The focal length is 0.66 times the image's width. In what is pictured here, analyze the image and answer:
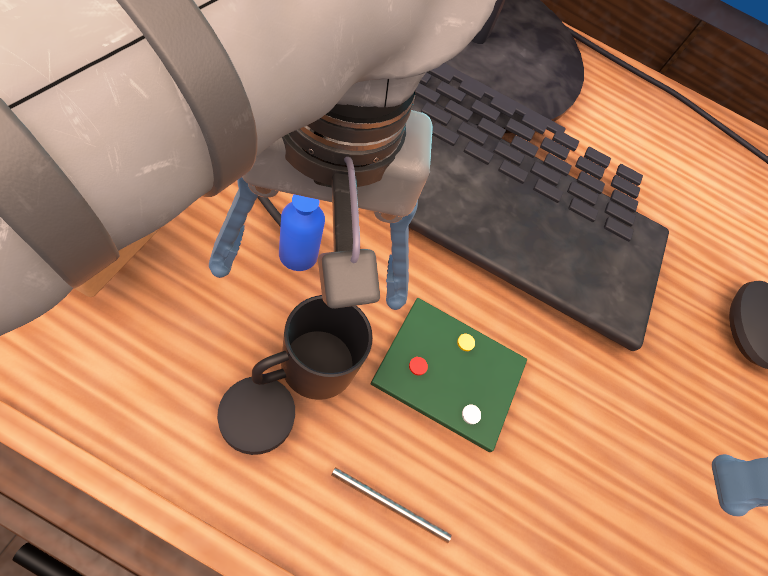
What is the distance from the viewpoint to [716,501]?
2.052 feet

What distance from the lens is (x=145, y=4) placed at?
118 millimetres

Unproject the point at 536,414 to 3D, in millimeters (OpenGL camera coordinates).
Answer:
(187, -155, -627)

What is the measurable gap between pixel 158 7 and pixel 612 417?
2.196 feet

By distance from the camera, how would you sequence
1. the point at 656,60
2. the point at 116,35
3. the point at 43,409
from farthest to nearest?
the point at 656,60 > the point at 43,409 > the point at 116,35

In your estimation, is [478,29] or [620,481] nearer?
[478,29]

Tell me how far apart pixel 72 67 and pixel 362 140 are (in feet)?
0.46

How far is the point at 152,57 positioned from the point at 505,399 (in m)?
0.56

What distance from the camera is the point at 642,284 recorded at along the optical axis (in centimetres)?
71.6

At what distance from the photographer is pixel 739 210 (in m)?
0.89

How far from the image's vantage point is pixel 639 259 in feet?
2.42

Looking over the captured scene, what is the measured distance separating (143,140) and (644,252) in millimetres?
759

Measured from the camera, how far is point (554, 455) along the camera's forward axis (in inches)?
23.93

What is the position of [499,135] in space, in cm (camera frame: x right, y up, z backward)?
(17.7, 23.3, -78.4)

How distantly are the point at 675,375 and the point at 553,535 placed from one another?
11.53 inches

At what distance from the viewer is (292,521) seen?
1.691 feet

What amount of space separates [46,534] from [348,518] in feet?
1.09

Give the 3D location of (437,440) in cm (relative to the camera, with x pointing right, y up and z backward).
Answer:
(6.1, -17.4, -58.6)

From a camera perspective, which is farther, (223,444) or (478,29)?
(223,444)

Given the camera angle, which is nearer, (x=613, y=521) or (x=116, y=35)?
(x=116, y=35)

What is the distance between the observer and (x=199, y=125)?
13.3 centimetres

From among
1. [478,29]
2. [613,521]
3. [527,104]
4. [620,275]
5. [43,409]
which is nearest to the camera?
[478,29]

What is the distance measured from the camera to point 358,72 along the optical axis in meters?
0.17
